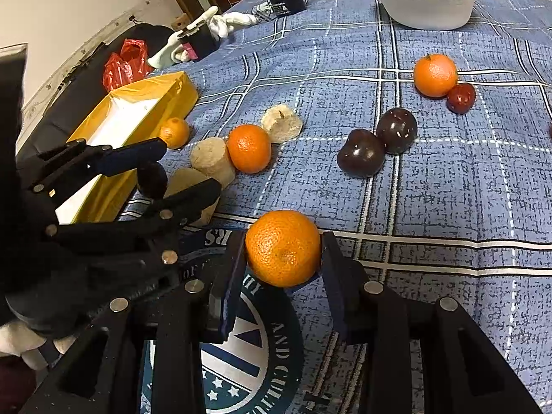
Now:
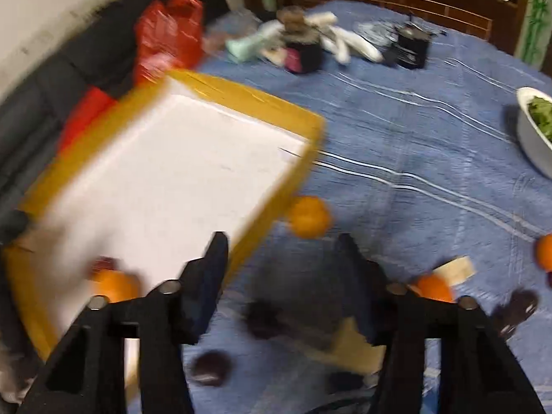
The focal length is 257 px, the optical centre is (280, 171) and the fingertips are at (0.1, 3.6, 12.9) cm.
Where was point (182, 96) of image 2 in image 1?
[122, 107]
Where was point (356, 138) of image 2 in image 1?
[224, 78]
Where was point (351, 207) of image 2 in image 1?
[210, 119]
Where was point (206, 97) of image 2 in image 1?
[133, 100]
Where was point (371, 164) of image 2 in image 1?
[232, 88]
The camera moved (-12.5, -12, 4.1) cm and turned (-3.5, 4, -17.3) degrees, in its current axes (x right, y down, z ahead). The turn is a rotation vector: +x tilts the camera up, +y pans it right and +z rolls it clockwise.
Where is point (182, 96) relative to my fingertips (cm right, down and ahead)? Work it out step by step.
Match in image 1: (122, 107)
Lens distortion: too large to triangulate
Estimated depth ≈ 31.1 cm
Right of the camera ≈ -12.9 cm
Down from the camera ≈ -9.9 cm
From the fingertips = (right, down, depth) - fingertips = (-12.9, -9.9, 31.1) - (0.1, 3.6, 12.9) = (-13.0, -13.5, 18.2) cm
Between the fingers? no
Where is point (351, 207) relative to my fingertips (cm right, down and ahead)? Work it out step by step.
Match in image 1: (210, 119)
Lens distortion: small
Corrected for the turn = (210, 119) rotated by (3.5, -4, 17.3) degrees = (211, 79)
Shift in x = 211 - 351 = -140 px
Pixels from centre = 211 - 280 = -69 px
Depth = (focal length * move right - pixels from centre * move ahead) / shift = (257 * (-12.5) - (-69) * 4.1) / (-140) = (-3212.5 - (-282.9)) / (-140) = -2929.6 / (-140) = 20.9 cm
Right of the camera ≈ 6.0 cm
Down from the camera ≈ 3.1 cm
From the fingertips = (right, down, depth) - fingertips = (6.0, 3.1, 20.9) - (0.1, 3.6, 12.9) = (5.9, -0.5, 8.0) cm
Between the fingers? no
